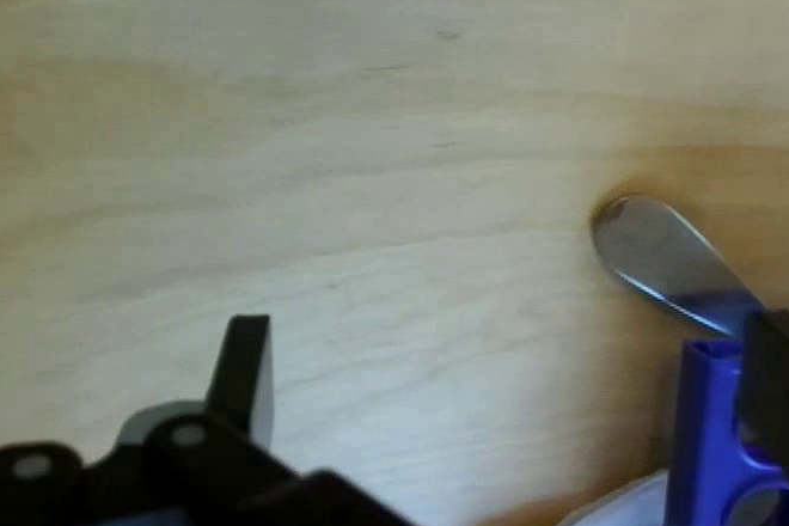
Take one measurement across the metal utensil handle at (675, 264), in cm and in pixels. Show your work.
Actual span: about 2.5 cm
Endpoints: (650, 299), (700, 232)
Span in pixels = sqrt((700 - 650)^2 + (299 - 232)^2) = 84 px
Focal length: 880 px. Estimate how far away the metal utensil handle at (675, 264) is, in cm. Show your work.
Depth = focal length * actual span / span in pixels = 880 * 2.5 / 84 = 26.2 cm
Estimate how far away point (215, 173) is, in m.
0.252
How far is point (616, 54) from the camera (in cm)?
24.6
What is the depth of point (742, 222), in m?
0.265
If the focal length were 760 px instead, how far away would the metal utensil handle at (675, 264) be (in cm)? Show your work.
Depth = focal length * actual span / span in pixels = 760 * 2.5 / 84 = 22.6 cm
